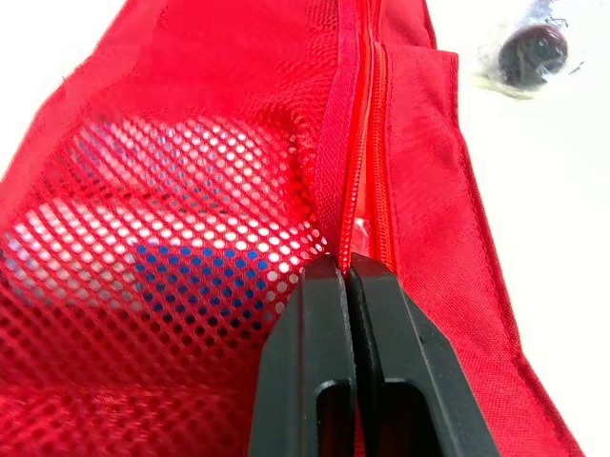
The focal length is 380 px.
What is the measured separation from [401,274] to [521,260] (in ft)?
0.132

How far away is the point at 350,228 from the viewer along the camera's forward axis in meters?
0.096

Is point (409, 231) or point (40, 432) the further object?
point (409, 231)

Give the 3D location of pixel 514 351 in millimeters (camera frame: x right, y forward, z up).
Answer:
(56, 101, -32)

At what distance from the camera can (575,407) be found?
90 mm

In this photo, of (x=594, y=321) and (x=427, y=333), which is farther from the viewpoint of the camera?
(x=594, y=321)

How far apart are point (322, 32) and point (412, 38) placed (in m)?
0.046

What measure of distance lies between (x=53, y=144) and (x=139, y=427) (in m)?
0.094

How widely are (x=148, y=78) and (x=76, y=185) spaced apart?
5.3 cm

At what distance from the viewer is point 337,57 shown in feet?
0.453

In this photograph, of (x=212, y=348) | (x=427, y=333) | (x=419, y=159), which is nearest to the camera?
(x=427, y=333)

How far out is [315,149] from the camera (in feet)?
0.376

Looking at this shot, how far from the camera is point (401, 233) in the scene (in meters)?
0.114

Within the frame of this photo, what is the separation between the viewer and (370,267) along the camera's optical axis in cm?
8.0

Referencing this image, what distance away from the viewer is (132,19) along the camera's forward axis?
0.548 ft

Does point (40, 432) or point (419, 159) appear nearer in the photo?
point (40, 432)

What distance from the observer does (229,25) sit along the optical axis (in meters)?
0.157

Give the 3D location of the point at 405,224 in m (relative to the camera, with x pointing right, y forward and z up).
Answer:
(0.030, 0.116, 0.002)

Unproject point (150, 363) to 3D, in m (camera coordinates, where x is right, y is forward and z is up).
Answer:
(-0.037, 0.089, -0.031)

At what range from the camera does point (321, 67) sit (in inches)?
5.37

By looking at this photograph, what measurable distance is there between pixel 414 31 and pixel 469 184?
8.3 centimetres

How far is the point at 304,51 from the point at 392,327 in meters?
0.117

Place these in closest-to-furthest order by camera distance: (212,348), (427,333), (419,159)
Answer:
(427,333)
(212,348)
(419,159)
